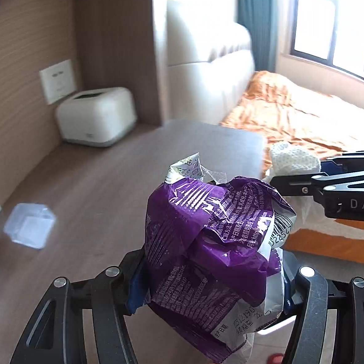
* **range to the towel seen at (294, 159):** 14.8 centimetres
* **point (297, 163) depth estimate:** 14.5 centimetres
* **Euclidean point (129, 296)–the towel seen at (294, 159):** 16.2 centimetres
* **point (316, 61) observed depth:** 146.5 centimetres
